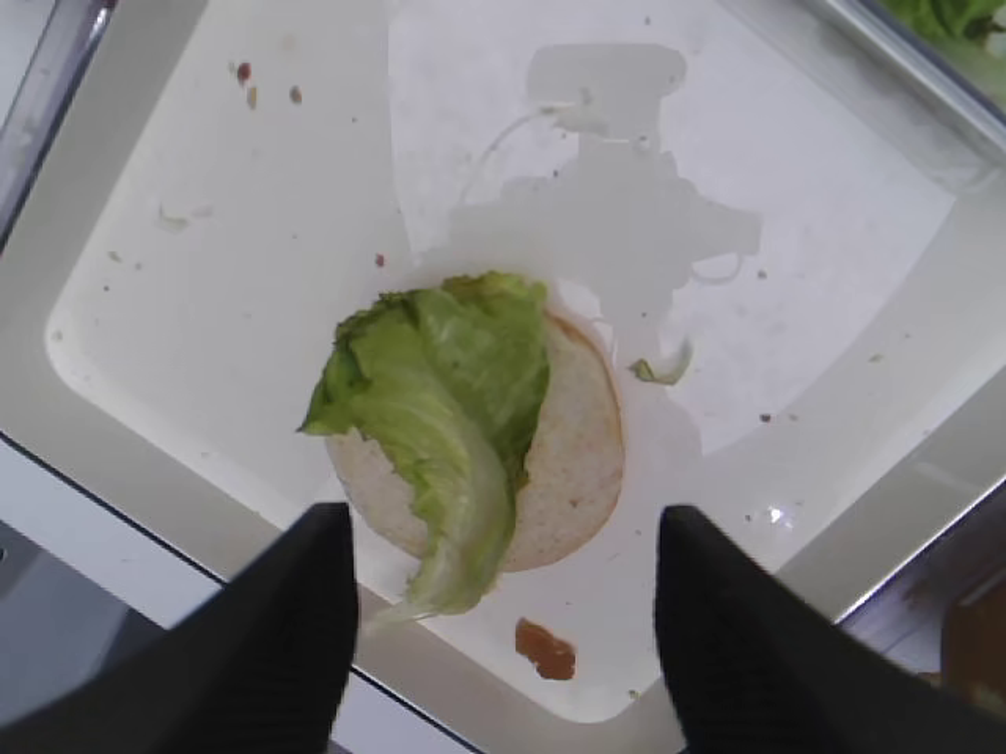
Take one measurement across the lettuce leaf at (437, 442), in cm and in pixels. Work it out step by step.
True size: about 6.0 cm
Opposite edges: (308, 412), (524, 463)
Apparent size = sqrt((524 - 308)^2 + (463 - 412)^2) = 222 px
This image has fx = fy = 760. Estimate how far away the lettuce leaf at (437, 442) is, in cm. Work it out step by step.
Distance from the camera = focal length * true size / apparent size = 760 * 6.0 / 222 = 20.5 cm
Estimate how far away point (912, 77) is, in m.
0.187
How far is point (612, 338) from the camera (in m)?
0.224
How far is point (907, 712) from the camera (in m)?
0.066
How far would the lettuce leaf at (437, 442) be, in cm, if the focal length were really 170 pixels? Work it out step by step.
Distance from the camera = focal length * true size / apparent size = 170 * 6.0 / 222 = 4.6 cm
